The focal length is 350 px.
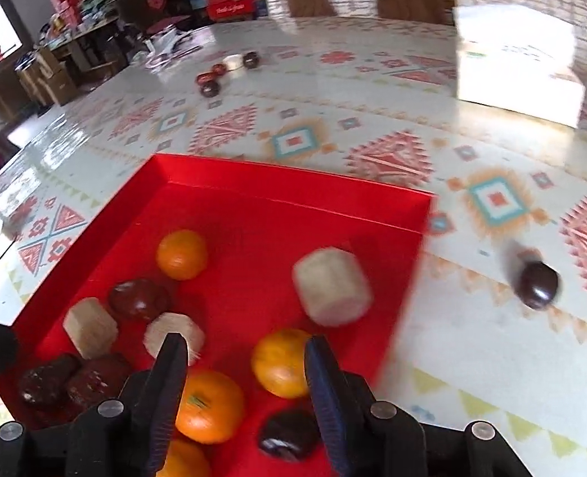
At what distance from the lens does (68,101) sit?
3271mm

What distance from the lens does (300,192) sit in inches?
9.50

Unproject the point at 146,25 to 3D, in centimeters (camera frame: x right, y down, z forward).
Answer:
(-139.3, -219.7, 278.8)

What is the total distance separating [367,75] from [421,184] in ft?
0.69

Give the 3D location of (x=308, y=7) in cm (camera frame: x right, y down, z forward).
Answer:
(6.1, -60.9, 76.7)

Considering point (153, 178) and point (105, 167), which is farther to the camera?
point (105, 167)

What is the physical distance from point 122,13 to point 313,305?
370.7 centimetres

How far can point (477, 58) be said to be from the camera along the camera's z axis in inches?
10.59

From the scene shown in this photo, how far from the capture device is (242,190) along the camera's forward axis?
27.0 cm

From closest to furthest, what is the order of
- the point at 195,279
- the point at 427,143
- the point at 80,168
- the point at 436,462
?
the point at 436,462 → the point at 195,279 → the point at 427,143 → the point at 80,168

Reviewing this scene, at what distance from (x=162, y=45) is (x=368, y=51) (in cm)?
48.3

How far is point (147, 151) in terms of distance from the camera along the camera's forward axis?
0.37m

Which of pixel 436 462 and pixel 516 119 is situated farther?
pixel 516 119

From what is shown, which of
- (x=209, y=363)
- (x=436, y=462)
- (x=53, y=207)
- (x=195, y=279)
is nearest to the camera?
(x=436, y=462)

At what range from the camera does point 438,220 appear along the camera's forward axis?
0.23 metres

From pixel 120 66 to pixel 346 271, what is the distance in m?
4.05

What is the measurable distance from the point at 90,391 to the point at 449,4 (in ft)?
3.10

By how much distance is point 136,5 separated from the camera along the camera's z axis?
2634 millimetres

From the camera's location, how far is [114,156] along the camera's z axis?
383 mm

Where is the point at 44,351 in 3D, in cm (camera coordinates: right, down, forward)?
(-19.0, 8.7, 20.5)

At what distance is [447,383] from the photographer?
0.15 m

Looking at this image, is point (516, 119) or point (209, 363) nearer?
point (209, 363)

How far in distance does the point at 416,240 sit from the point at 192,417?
166 millimetres
